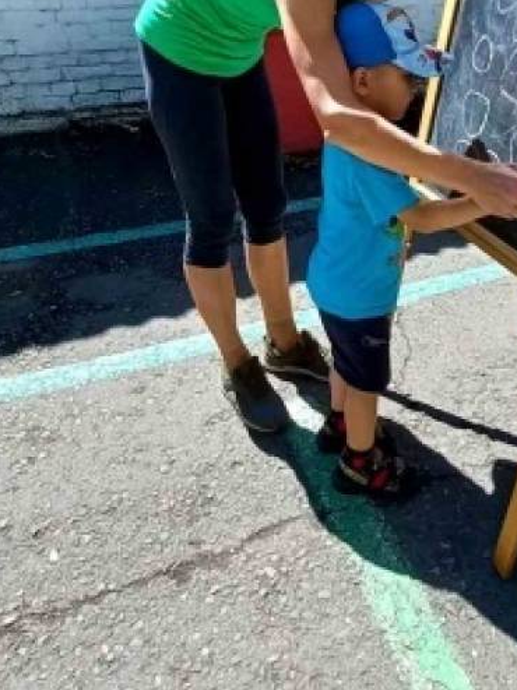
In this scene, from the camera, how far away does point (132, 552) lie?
235 centimetres

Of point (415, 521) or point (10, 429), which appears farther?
point (10, 429)

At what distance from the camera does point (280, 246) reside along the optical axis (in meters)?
2.81

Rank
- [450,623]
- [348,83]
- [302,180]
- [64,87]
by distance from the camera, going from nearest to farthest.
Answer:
[348,83]
[450,623]
[302,180]
[64,87]

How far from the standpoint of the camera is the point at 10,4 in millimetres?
5368

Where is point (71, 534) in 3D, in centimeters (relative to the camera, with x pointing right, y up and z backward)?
(-48, -49, -243)

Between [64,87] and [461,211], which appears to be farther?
[64,87]

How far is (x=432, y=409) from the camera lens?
9.18 ft

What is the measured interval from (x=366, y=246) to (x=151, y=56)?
2.92 feet

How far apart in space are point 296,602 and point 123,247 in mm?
2338

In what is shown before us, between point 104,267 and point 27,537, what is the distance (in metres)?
1.70

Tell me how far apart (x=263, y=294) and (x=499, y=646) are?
4.47 ft

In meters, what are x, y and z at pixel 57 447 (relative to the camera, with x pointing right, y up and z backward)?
(-0.60, -0.29, -2.76)

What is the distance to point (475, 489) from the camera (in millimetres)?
2451

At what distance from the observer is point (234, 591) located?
7.24 feet

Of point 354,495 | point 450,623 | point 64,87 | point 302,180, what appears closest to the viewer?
point 450,623

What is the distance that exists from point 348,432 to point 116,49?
431 centimetres

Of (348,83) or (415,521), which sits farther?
(415,521)

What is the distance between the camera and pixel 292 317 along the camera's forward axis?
2.96m

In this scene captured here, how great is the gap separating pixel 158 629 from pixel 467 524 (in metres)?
0.85

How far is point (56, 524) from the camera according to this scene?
2.47m

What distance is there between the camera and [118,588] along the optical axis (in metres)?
2.25

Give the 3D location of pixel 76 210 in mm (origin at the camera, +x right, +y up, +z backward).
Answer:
(-968, 759, -4531)
